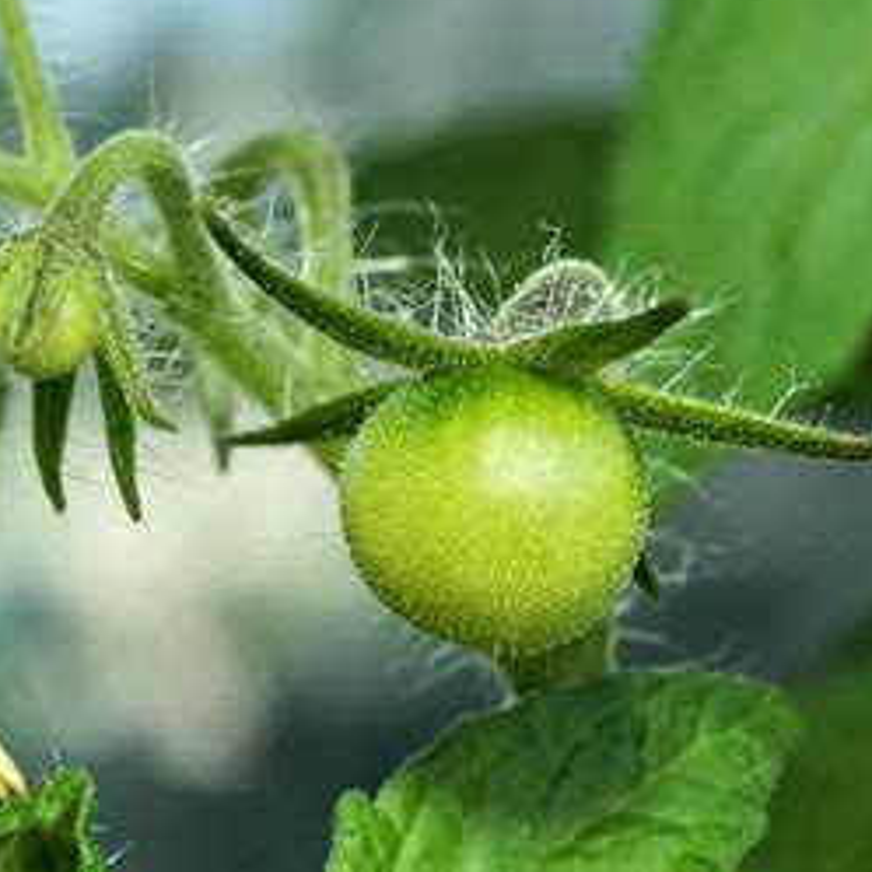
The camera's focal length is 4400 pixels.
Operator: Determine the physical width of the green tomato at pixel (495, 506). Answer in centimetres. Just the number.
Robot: 1.5
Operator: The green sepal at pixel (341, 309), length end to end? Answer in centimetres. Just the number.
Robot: 1.5
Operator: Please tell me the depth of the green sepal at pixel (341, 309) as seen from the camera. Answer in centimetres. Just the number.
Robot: 21.8
